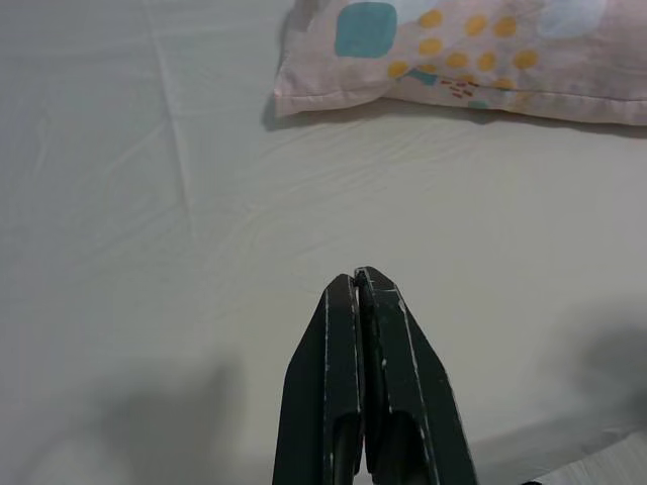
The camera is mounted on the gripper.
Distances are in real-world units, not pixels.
The distance separating pixel (465, 162) and pixel (185, 370) is roughly 29.2 centimeters.
The camera sees pixel (584, 342) at a depth of 29.6 centimeters.
Along the camera's viewing axis, pixel (465, 162) is 36.0 centimeters out.
